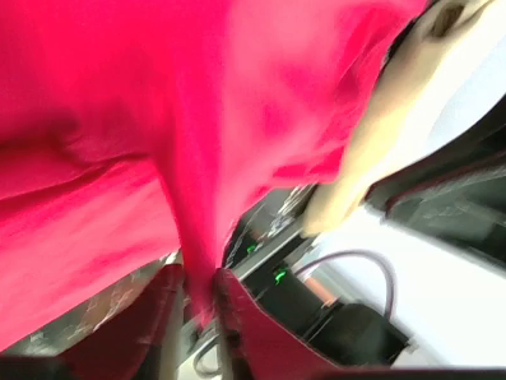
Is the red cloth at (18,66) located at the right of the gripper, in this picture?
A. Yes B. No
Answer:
B
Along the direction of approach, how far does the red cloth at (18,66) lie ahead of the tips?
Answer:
0.008 m.
